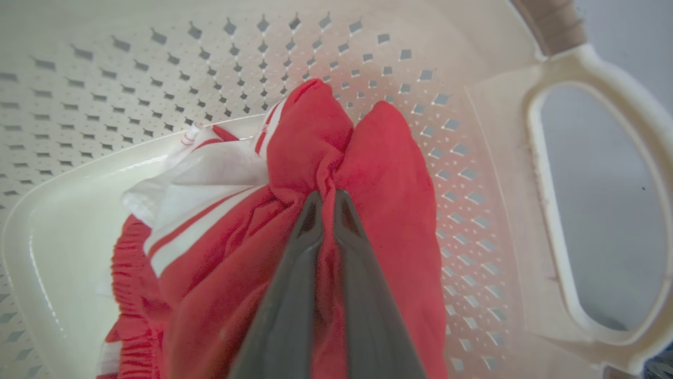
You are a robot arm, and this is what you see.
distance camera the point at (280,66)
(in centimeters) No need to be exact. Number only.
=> 14
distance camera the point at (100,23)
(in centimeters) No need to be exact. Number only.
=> 8
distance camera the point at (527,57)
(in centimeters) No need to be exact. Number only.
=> 10
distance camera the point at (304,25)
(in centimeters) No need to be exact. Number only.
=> 11
